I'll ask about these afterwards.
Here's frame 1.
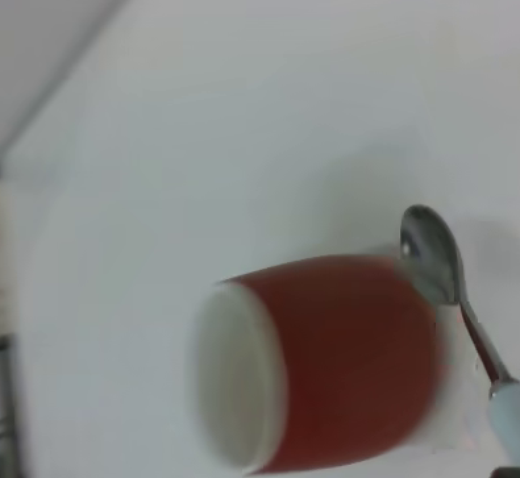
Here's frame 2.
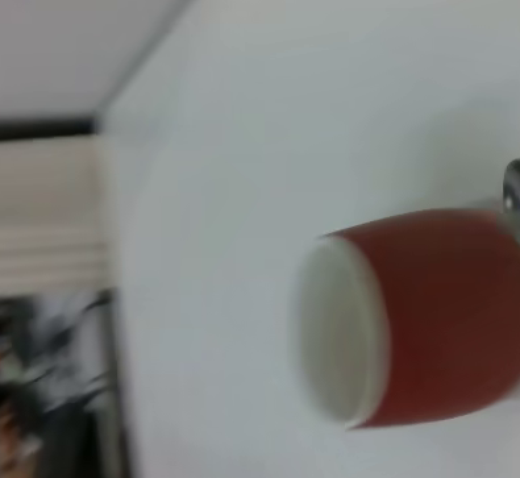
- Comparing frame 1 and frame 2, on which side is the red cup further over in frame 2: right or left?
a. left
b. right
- b. right
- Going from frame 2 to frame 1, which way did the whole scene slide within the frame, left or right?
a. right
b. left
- b. left
